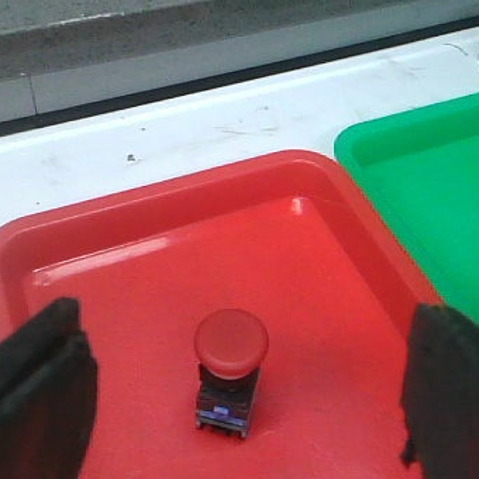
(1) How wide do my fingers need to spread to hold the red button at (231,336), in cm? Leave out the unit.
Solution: 3.7
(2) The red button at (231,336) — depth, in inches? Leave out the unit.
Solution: 13.7
